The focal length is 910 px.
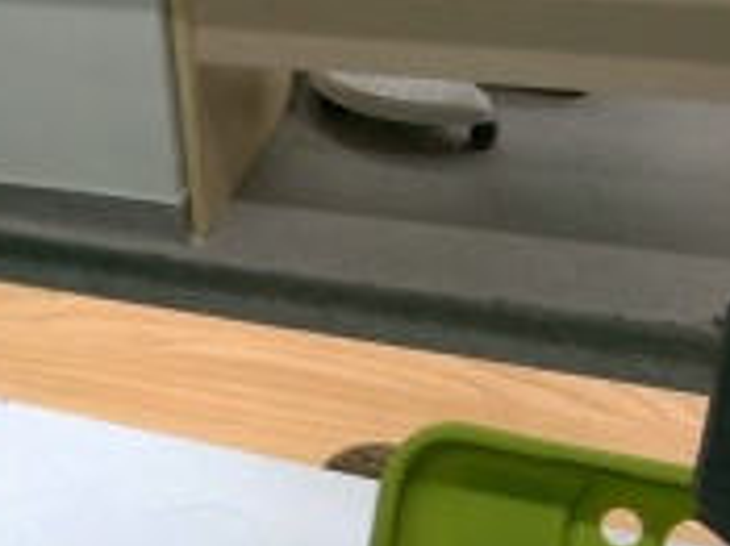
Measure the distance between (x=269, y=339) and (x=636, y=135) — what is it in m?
1.685

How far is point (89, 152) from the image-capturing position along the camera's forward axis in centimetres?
151.1

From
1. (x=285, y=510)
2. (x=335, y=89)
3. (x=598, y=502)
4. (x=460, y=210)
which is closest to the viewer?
(x=598, y=502)

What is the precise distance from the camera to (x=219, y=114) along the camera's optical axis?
61.59 inches

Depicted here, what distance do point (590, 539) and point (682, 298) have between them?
1.396 meters

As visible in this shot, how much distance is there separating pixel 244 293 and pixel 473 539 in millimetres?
1311

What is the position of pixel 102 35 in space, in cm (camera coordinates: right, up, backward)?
(-41.3, 37.4, -138.2)

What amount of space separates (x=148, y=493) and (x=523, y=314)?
119.9 centimetres

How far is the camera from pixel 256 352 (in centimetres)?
40.2

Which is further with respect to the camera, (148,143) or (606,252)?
(606,252)

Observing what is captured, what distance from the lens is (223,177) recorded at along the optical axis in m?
1.651

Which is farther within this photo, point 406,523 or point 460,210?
point 460,210

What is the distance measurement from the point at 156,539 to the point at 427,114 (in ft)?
5.197

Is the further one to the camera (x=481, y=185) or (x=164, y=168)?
(x=481, y=185)

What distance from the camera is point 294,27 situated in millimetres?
1347

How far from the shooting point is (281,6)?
133.1 cm

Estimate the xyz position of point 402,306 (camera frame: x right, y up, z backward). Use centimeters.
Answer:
(5.3, -5.3, -146.3)

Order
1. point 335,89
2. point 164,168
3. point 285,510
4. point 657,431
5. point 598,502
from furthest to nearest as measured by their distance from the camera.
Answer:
point 335,89 > point 164,168 > point 657,431 > point 285,510 > point 598,502

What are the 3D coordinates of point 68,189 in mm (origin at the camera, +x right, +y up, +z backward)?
(-531, 150, -1567)

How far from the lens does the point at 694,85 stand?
128.9 cm

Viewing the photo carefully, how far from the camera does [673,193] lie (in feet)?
5.814

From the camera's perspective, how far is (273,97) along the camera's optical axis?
6.165 ft

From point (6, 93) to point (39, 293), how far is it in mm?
1180
